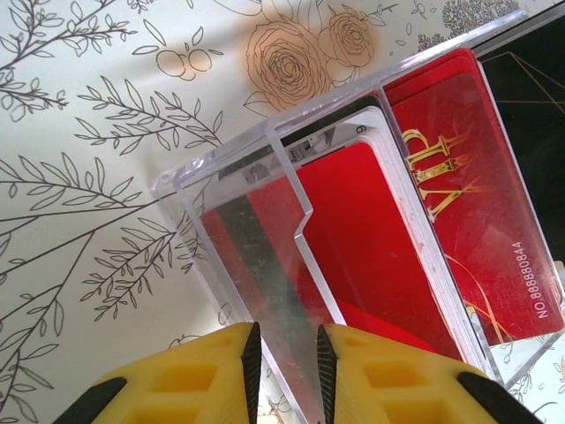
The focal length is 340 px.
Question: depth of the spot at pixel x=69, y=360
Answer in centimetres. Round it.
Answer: 9 cm.

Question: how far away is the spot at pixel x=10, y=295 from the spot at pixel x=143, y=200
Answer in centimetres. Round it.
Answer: 4 cm.

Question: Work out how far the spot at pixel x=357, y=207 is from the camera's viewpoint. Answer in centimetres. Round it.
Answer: 9 cm.

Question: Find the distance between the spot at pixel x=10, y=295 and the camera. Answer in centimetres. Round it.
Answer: 9 cm.

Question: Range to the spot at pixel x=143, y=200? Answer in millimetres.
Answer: 106 mm.

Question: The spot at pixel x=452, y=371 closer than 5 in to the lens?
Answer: Yes.

